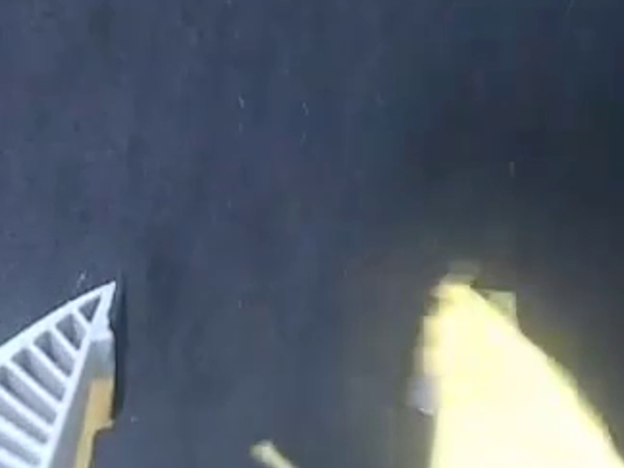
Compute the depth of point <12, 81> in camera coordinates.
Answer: Roughly 20.4 centimetres.
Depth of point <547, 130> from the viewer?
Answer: Roughly 19.8 centimetres.
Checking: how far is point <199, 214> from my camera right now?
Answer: Roughly 20.5 centimetres.
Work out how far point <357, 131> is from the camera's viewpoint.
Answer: Roughly 19.9 centimetres.
